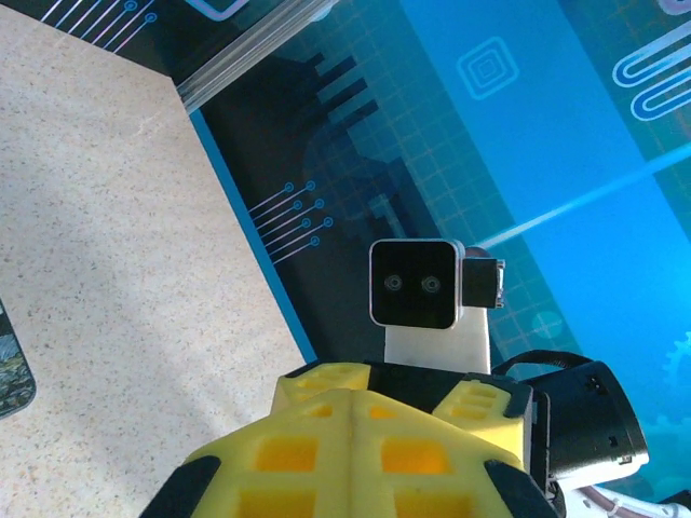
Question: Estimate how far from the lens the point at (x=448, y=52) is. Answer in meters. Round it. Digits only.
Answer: 0.66

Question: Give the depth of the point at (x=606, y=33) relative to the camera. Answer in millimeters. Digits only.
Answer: 593

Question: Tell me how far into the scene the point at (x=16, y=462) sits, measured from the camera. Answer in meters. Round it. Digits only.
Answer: 0.31

